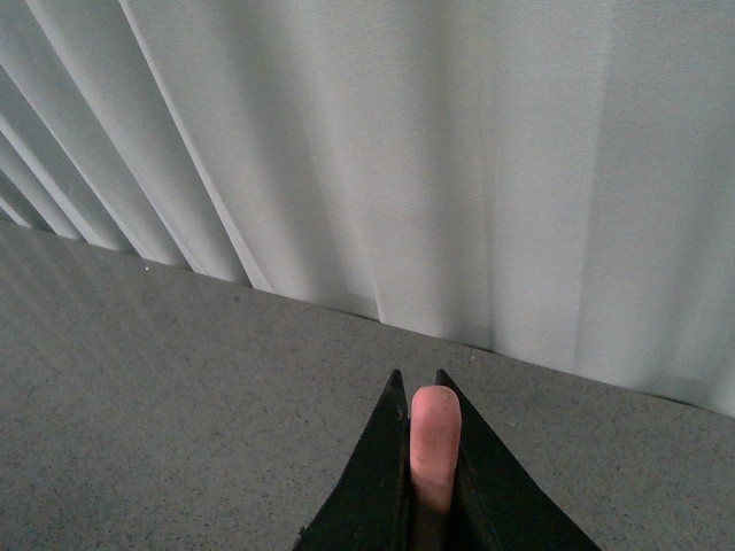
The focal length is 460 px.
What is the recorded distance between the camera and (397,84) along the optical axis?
0.34m

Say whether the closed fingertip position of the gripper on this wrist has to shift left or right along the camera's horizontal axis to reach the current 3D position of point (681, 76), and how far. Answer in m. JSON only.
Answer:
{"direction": "right", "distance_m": 0.161}

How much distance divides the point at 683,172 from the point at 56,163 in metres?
0.78

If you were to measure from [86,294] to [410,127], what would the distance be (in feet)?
2.05

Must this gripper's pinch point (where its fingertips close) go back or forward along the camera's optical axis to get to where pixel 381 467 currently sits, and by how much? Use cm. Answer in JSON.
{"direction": "back", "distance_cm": 3.2}

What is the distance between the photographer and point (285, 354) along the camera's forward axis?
549 millimetres

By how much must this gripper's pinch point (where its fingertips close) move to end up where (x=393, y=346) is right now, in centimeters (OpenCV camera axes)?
(2.1, 5.2, 42.5)

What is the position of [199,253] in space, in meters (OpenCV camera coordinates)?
(-0.243, -0.041, 0.655)

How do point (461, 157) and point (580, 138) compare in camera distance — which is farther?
point (461, 157)

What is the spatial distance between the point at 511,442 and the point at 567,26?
328 millimetres

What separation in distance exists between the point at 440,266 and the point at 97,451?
42.0 cm

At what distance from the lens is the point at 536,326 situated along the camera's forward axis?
435 millimetres

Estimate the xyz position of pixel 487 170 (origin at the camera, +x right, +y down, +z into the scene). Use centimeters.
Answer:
(9.9, -9.2, 37.9)

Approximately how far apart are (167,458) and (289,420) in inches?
5.21

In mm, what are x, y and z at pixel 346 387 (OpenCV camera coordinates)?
(-24, 115, 495)

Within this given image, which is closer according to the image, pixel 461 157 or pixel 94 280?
pixel 461 157

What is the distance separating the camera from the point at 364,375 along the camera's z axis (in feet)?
1.64

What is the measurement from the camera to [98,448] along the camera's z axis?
49.5 cm

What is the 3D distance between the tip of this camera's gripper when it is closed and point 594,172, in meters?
0.25

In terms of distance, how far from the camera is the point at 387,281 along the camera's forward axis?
498 mm

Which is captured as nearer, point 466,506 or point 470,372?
point 466,506

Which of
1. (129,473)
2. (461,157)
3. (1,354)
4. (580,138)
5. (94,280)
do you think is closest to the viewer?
(580,138)

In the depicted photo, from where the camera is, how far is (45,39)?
474 mm

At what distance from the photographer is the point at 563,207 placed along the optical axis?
324 mm

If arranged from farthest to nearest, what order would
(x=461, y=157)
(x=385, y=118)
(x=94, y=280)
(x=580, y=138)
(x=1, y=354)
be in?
(x=94, y=280)
(x=1, y=354)
(x=461, y=157)
(x=385, y=118)
(x=580, y=138)

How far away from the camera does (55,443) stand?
0.51 meters

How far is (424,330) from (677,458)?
0.866 feet
